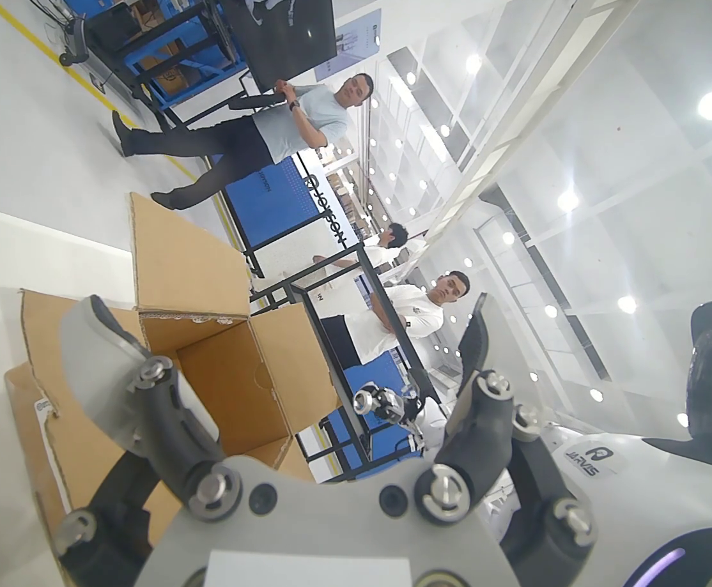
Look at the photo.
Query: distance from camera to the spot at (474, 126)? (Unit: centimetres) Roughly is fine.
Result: Close to 509 cm.
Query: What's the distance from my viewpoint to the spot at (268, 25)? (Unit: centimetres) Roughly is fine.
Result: Maybe 200 cm.
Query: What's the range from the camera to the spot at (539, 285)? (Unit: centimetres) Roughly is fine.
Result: It's about 595 cm away.
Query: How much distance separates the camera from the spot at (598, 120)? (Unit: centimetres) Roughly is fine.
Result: Roughly 421 cm from the viewpoint.
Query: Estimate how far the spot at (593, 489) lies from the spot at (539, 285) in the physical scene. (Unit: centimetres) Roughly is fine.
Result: That's roughly 639 cm.
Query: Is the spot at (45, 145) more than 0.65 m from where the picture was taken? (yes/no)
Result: Yes
